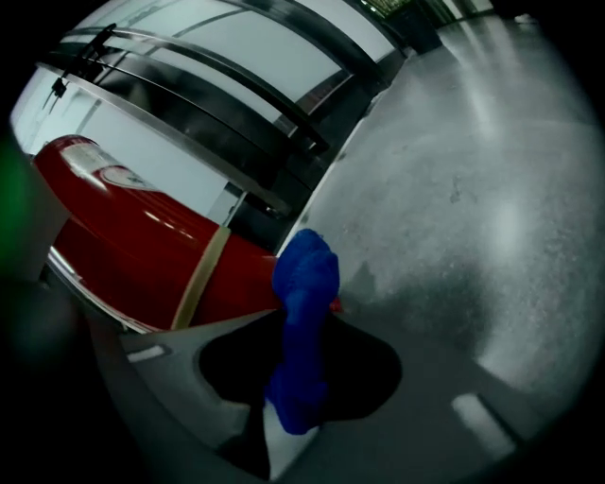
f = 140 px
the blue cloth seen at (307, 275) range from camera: 9.6 centimeters
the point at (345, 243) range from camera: 22.1 centimeters
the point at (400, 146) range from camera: 21.6 centimeters
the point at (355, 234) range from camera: 21.1 centimeters
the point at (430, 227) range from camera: 12.1 centimeters
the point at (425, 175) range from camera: 14.9 centimeters
